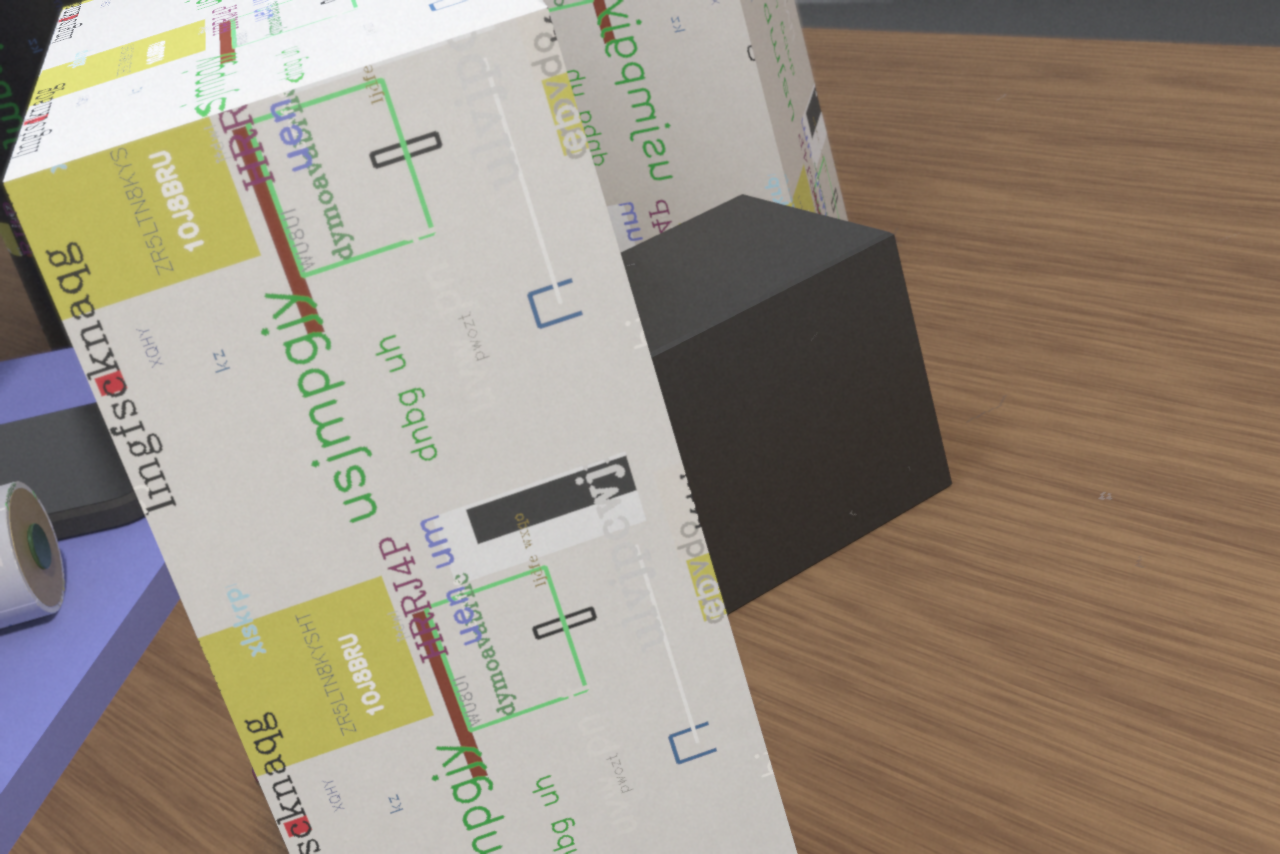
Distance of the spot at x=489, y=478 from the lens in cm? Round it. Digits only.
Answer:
22
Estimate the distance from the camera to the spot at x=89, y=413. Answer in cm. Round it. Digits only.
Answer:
59
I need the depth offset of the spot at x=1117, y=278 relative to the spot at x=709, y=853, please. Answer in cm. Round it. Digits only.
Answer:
28
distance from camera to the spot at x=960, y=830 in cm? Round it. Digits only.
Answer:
34
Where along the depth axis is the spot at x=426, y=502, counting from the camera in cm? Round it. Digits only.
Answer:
22
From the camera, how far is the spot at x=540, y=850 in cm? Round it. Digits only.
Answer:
24
